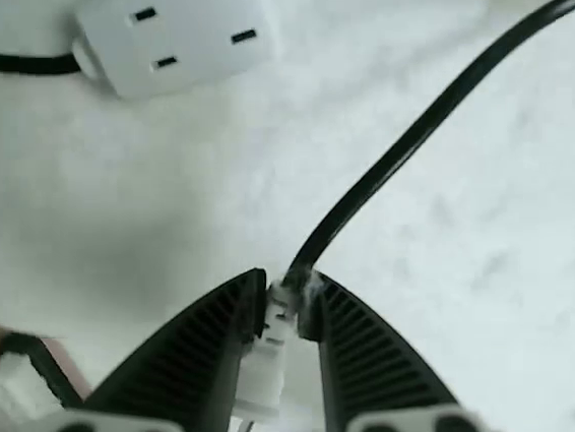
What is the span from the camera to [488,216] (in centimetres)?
17.5

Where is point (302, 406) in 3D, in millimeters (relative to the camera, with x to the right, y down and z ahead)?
(7, 96, 232)

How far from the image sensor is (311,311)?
121mm

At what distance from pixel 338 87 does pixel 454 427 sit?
0.107 metres

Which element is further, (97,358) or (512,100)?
(97,358)

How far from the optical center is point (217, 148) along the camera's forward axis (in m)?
0.161

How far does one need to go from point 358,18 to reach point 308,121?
0.035 m

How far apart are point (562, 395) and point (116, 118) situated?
23.8cm

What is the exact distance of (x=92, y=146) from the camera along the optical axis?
6.34 inches

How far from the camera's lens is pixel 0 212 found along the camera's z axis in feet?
0.576

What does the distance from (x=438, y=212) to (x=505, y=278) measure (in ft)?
0.147

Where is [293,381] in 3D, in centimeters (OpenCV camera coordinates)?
(0.3, 8.0, 22.3)

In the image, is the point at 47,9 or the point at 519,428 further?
the point at 519,428

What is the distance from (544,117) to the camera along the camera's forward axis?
15.4 cm

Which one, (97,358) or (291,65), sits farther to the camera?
(97,358)

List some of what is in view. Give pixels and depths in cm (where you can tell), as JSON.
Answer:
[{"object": "small white two-prong plug", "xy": [266, 367]}, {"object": "white outlet block", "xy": [175, 33], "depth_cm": 13.1}]

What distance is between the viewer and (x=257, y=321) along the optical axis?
0.124 metres

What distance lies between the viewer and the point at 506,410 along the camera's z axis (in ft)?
0.762
